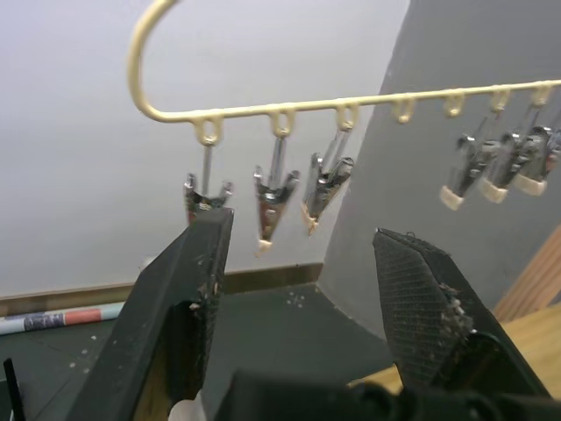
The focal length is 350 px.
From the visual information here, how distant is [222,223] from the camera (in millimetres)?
85

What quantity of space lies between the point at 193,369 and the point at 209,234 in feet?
0.093

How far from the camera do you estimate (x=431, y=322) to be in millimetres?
70

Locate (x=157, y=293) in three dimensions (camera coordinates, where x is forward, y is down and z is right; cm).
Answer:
(6.5, 1.6, -2.4)

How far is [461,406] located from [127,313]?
2.28 inches

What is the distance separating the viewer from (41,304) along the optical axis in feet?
2.731

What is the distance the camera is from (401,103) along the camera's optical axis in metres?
0.186

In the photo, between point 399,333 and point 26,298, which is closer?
point 399,333

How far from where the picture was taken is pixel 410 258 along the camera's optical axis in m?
0.083

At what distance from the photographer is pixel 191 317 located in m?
0.064

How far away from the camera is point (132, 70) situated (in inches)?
6.63

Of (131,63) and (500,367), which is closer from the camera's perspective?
(500,367)

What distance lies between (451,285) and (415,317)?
0.011 m

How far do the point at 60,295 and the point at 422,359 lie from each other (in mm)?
976

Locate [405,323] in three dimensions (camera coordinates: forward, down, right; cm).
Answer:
(7.9, 2.6, 2.9)

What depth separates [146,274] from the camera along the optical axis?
0.236 feet

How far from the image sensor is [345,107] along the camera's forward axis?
0.174m

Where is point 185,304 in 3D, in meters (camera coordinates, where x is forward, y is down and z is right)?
(0.063, 0.017, -0.017)

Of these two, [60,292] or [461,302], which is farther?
[60,292]

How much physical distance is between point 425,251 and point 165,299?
5.9 centimetres

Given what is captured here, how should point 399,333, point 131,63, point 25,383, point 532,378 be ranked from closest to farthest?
1. point 532,378
2. point 399,333
3. point 131,63
4. point 25,383

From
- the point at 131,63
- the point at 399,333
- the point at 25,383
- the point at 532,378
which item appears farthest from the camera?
the point at 25,383

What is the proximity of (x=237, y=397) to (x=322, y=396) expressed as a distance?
0.012 m
